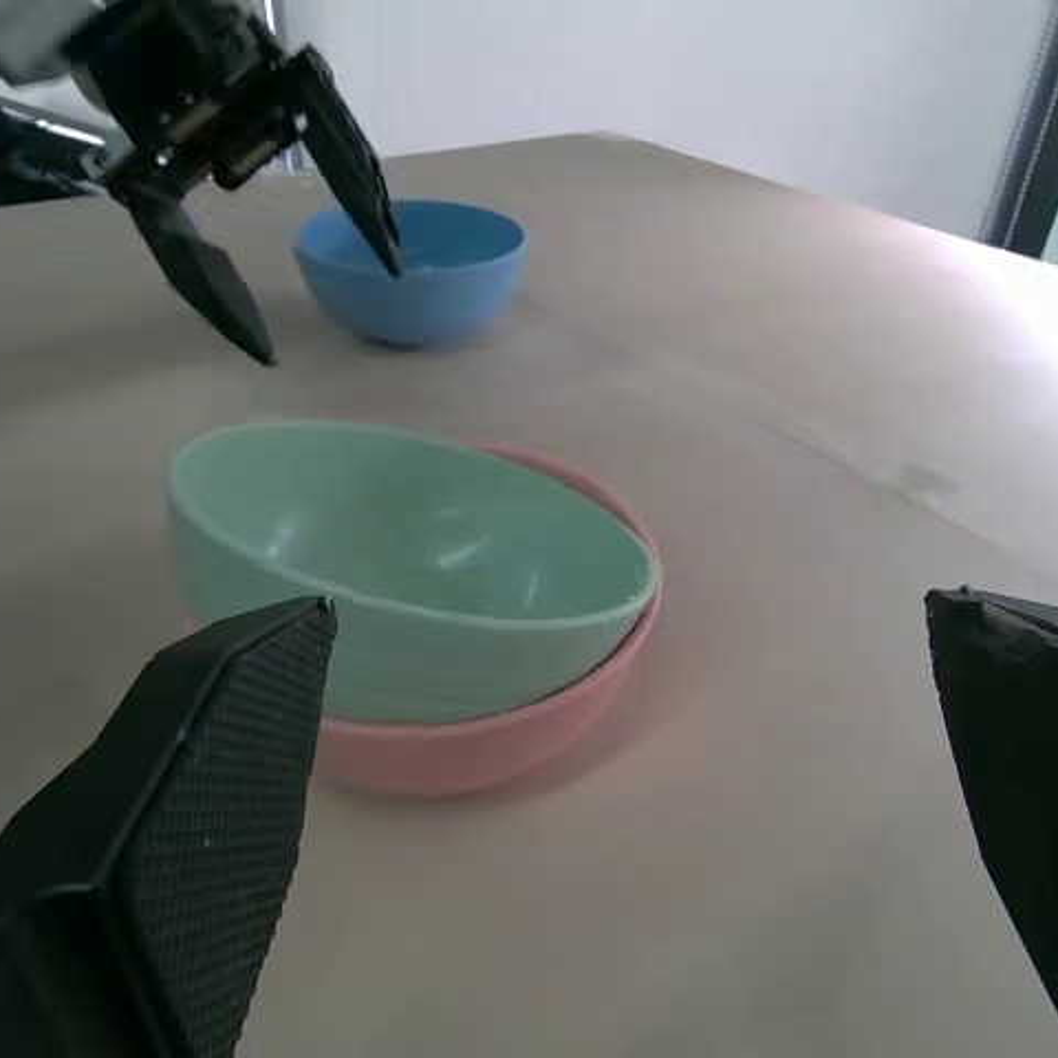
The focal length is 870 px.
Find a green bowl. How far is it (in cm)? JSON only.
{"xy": [483, 585], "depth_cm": 29.3}
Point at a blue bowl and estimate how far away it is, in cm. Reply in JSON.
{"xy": [411, 314], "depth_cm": 45.1}
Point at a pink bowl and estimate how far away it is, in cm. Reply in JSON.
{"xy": [439, 750], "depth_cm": 21.6}
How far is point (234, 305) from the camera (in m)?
0.31
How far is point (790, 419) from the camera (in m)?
0.44
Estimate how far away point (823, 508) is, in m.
0.37
